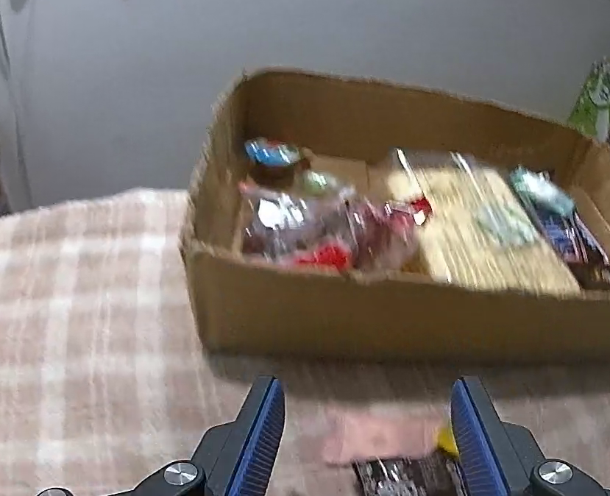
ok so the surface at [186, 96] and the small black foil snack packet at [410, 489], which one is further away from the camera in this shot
The surface at [186, 96].
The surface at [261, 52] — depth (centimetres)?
About 63.0 cm.
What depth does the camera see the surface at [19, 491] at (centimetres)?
About 13.6 cm.
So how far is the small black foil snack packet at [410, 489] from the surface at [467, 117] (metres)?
About 0.240 m.
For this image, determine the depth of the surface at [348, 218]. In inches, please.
About 7.2 in.
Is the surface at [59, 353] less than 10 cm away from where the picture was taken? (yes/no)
No.
